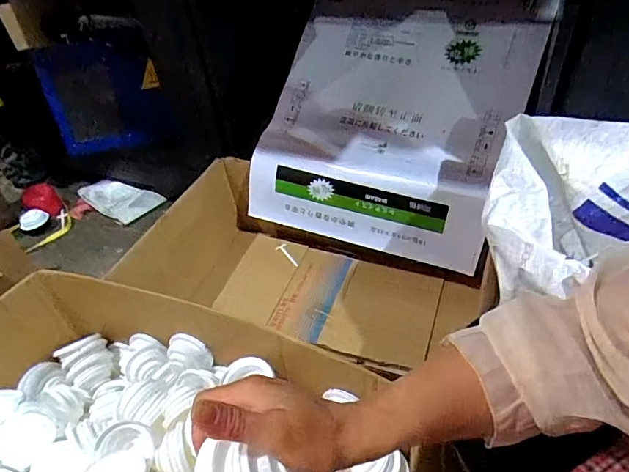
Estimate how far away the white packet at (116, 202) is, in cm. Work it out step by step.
Edges: (78, 189), (151, 210)
True size ~ 24.9 cm
Apparent size = sqrt((151 - 78)**2 + (210 - 189)**2) = 76 px
Focal length ~ 440 px
Distance from the camera = focal length * true size / apparent size = 440 * 24.9 / 76 = 144.2 cm
